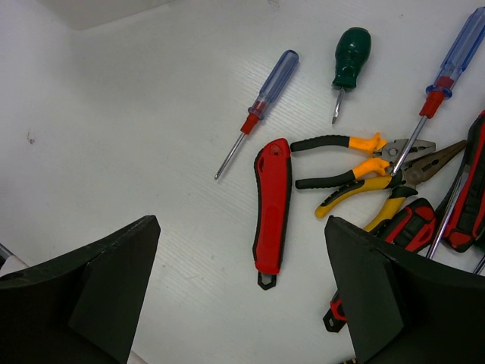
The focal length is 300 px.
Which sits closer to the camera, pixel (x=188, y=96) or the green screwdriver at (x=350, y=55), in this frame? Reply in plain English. The green screwdriver at (x=350, y=55) is closer.
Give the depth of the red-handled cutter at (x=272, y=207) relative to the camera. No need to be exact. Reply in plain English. 308 millimetres from the camera.
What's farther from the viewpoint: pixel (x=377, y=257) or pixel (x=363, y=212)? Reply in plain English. Pixel (x=363, y=212) is the farther one.
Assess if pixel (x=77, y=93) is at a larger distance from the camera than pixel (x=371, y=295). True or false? True
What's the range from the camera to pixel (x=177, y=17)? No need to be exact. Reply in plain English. Looks like 362 millimetres.
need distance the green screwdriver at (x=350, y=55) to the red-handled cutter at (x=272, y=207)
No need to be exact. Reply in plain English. ~170 millimetres
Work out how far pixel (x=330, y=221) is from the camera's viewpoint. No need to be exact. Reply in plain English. Around 141 millimetres.
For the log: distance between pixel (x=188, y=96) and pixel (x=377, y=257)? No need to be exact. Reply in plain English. That's roughly 308 millimetres.
